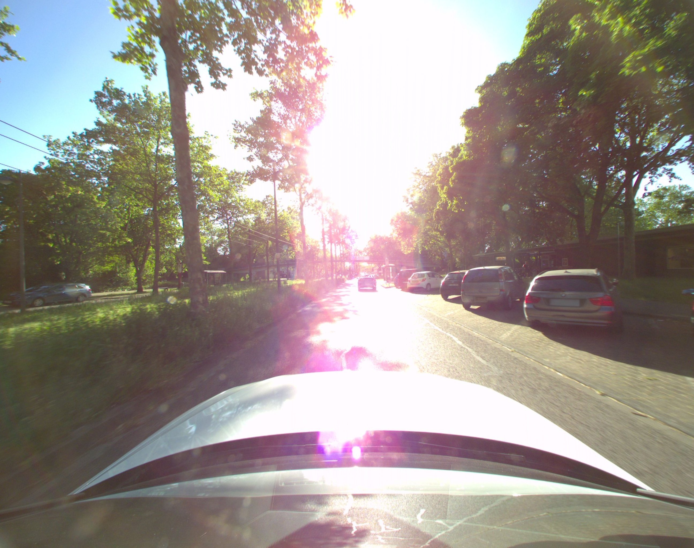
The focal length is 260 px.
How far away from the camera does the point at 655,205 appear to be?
66120mm

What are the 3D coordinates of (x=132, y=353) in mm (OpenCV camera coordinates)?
(-3513, 1276, 4151)

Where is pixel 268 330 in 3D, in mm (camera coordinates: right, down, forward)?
(-2285, 1575, 7140)

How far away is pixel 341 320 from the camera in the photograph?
8795mm

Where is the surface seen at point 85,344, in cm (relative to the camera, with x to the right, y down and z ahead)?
(-354, 94, 346)

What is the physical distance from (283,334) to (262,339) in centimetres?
66

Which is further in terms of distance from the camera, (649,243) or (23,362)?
(649,243)

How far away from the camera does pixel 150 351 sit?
4.34 meters

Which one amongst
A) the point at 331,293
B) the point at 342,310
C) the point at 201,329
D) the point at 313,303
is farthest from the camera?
the point at 331,293

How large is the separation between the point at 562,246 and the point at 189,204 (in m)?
34.3

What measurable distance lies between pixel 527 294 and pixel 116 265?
152 feet

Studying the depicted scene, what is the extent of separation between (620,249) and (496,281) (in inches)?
769

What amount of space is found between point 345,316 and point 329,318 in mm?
669

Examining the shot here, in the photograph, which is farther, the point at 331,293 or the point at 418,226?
the point at 418,226

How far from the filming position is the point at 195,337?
14.8 ft

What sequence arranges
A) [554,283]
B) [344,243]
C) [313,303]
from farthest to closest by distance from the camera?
[344,243]
[313,303]
[554,283]

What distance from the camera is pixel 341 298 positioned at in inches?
655

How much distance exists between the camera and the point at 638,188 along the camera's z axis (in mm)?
17994

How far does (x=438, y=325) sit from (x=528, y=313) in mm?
2296

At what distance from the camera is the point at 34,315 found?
9926mm

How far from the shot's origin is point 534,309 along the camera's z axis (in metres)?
6.08

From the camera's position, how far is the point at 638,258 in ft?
73.6

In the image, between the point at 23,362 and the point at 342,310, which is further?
the point at 342,310
